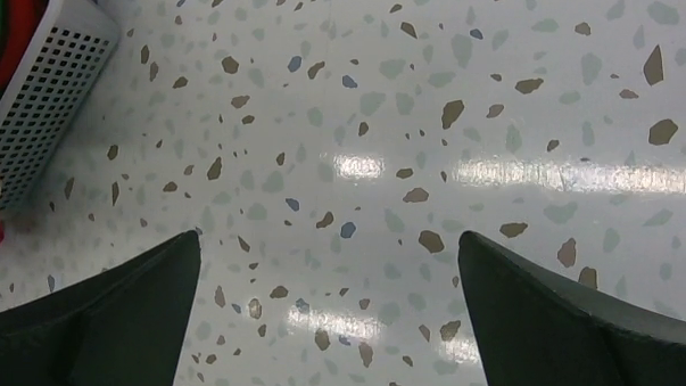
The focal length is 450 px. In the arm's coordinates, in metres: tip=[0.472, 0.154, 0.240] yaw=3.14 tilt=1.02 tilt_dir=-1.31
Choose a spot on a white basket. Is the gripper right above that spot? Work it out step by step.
White basket: at (44, 80)
Going straight down, the gripper lands at: (441, 234)
Error right in the image ≈ -0.363 m
Error up in the image ≈ 0.147 m
Image right, in the arm's axes = (cos(yaw), sin(yaw)) = (cos(3.14), sin(3.14)) = (-1.000, 0.002)
Image up, in the arm's axes = (-sin(yaw), cos(yaw)) = (-0.002, -1.000)
Move = error right × image right + error up × image up = -0.363 × (-1.000, 0.002) + 0.147 × (-0.002, -1.000) = (0.363, -0.148) m
New position = tip + move = (0.472, 0.154) + (0.363, -0.148) = (0.835, 0.006) m
Distance to move = √(0.363² + (-0.148)²) = 0.392 m
Lined up (within 0.02 m)? 0.392 ≥ 0.02, so no
